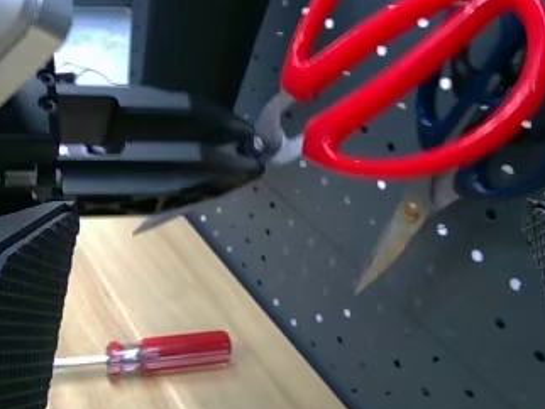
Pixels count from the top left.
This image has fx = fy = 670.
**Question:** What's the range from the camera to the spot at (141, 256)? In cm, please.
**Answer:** around 53.9 centimeters

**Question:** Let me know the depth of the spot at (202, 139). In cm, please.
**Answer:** around 26.8 centimeters

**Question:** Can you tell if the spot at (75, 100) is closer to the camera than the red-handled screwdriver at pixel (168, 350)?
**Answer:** yes

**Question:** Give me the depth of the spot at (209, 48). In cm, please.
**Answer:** around 36.5 centimeters

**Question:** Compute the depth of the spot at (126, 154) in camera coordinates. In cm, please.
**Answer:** around 24.7 centimeters

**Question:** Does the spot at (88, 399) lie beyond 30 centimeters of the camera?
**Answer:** yes

